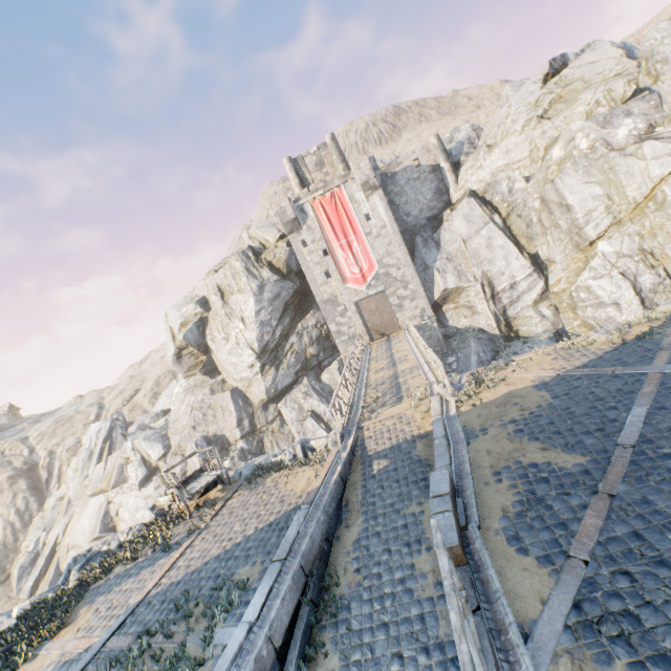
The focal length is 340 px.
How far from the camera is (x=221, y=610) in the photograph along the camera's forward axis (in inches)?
258

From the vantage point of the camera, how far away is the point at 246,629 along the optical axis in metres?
5.91

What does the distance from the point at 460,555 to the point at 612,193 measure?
77.4ft

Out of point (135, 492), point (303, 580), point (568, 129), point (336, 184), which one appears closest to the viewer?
point (303, 580)

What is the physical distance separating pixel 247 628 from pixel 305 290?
28.7 m

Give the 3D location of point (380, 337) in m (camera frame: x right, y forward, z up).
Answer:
(4.06, 30.59, -0.14)

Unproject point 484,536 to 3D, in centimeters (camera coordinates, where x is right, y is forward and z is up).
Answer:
(260, 584, -349)

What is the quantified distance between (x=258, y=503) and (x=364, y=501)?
3490 millimetres

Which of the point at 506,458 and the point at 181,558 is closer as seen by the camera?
the point at 506,458

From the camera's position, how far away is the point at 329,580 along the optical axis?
7.65 meters

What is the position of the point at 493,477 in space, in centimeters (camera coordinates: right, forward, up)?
(337, 716, -303)

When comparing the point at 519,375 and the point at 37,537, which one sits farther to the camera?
the point at 37,537

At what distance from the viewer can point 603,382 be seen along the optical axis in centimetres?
881

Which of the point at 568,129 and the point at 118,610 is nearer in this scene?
the point at 118,610

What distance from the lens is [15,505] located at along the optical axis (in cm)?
3794

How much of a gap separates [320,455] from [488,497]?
6093mm

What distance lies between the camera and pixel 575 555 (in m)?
4.87

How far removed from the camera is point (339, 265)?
29766mm

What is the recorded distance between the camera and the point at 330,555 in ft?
27.1

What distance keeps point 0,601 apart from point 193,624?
3793cm

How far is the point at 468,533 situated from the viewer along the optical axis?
238 inches

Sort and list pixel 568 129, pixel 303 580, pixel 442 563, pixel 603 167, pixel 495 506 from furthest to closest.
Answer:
pixel 568 129, pixel 603 167, pixel 303 580, pixel 495 506, pixel 442 563

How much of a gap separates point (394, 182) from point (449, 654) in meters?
32.2
